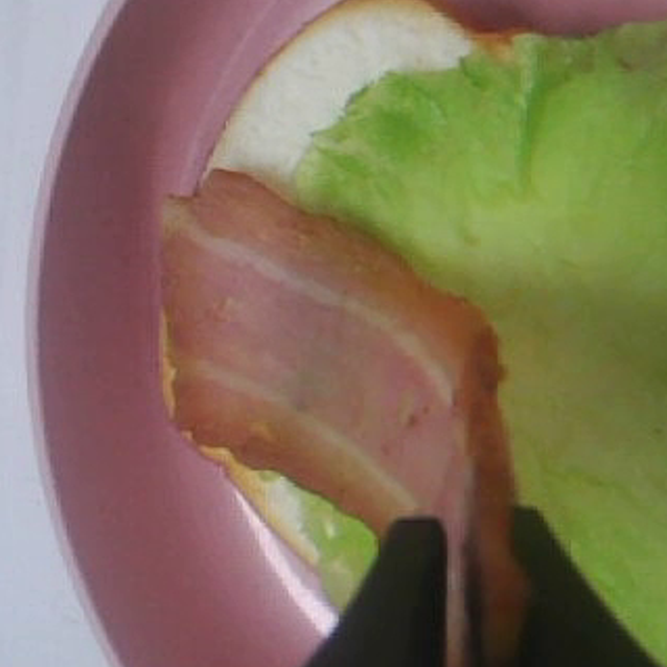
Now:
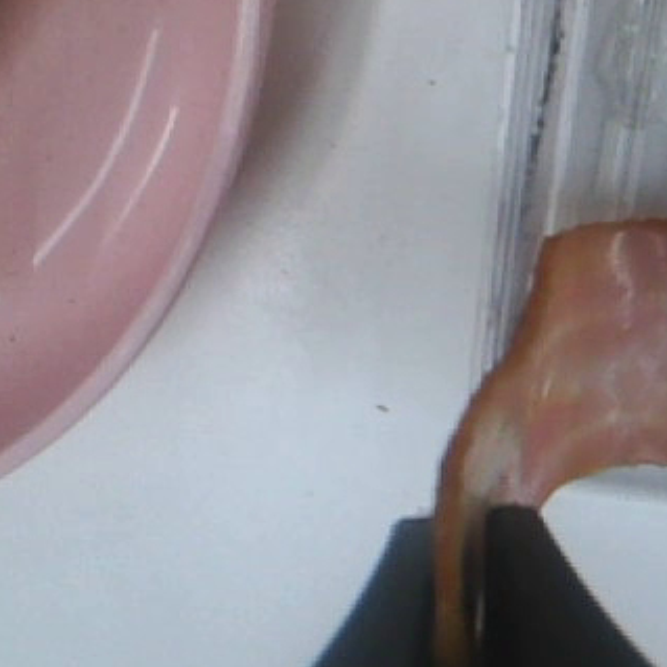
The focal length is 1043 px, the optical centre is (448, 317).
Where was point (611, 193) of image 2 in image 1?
out of view
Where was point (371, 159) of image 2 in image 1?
out of view
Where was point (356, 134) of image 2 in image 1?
out of view
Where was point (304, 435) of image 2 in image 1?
out of view
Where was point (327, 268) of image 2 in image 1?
out of view
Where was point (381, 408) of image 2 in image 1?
out of view
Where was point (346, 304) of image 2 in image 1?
out of view
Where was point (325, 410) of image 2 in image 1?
out of view
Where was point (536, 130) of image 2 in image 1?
out of view
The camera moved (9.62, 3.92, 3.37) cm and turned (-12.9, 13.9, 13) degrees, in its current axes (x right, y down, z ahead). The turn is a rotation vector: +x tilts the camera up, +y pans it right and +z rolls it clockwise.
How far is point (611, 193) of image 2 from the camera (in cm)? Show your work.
Same point in image 1: out of view, so can't triangulate
Depth ~ 15.7 cm
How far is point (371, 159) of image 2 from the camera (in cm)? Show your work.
Same point in image 1: out of view, so can't triangulate
Depth ~ 15.7 cm
